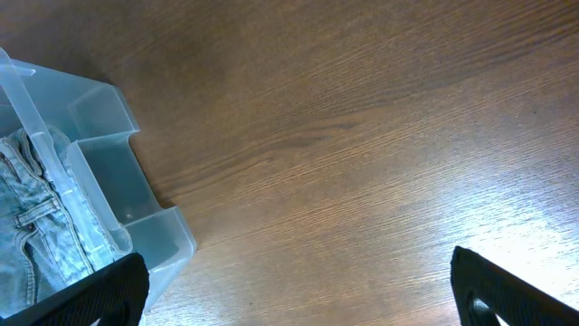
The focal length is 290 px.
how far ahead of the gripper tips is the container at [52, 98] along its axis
9.3 inches.
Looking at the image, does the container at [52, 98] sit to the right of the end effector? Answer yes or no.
No.
